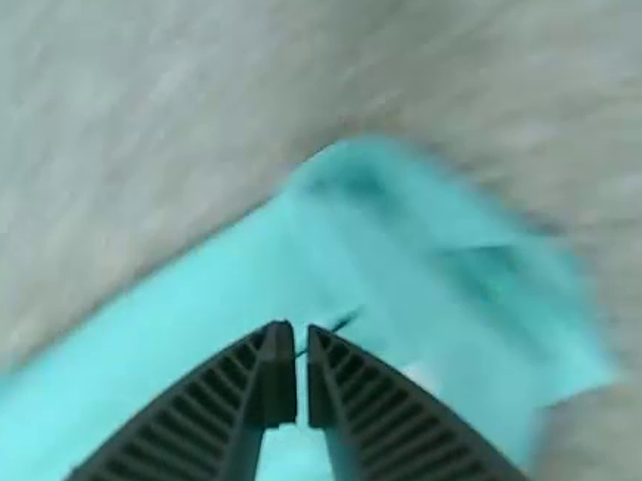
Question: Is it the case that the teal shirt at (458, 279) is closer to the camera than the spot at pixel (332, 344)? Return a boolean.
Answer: false

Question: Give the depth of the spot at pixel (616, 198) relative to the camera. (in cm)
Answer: About 27.3 centimetres.

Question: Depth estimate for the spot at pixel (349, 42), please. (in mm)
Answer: Maybe 298 millimetres.

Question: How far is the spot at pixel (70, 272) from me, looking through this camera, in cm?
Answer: I'd estimate 30.8 centimetres.

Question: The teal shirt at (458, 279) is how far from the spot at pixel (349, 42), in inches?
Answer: The distance is about 4.6 inches.

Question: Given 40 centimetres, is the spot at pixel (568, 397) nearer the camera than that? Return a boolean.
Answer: true

